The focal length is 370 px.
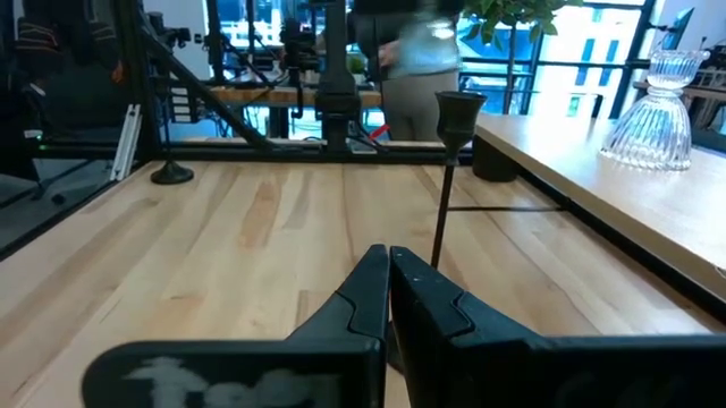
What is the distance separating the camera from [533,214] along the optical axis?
56.7 cm

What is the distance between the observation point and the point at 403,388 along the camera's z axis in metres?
0.27

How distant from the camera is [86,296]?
343 millimetres

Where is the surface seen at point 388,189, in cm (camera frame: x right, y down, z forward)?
(4.6, -2.6, 63.3)

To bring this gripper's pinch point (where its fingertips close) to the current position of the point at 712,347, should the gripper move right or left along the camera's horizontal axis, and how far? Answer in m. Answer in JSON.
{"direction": "right", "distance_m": 0.023}

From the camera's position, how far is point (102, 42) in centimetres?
66.1

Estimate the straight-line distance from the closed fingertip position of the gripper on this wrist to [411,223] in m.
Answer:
0.41

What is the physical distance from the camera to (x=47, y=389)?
25.2 cm

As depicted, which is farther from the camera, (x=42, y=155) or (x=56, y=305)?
(x=42, y=155)

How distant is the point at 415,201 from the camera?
1.942 ft

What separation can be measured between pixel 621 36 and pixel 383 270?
438.4 centimetres

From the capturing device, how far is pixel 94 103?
71.4 cm

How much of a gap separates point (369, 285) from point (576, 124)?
0.49 m

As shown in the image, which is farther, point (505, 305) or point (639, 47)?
point (639, 47)

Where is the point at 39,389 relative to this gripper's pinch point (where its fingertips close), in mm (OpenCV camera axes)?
(-234, 109, 143)

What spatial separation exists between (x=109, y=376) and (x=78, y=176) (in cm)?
75.9

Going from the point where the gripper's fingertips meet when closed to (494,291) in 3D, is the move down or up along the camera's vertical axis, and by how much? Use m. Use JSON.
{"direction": "down", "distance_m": 0.072}

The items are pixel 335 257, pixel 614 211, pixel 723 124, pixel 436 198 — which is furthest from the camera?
pixel 723 124

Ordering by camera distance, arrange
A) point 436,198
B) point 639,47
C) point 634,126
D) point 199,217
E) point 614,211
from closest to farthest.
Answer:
point 614,211
point 634,126
point 199,217
point 436,198
point 639,47

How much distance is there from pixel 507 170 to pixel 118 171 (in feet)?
2.27

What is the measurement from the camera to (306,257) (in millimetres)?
426

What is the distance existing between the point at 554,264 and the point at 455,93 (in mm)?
299

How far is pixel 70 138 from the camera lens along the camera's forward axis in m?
0.72

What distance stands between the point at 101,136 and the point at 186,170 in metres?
0.24

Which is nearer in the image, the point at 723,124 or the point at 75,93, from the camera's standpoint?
the point at 75,93

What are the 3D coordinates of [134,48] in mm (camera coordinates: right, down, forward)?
(-390, -270, 625)

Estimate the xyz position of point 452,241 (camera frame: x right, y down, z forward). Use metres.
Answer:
(0.117, 0.048, 0.475)
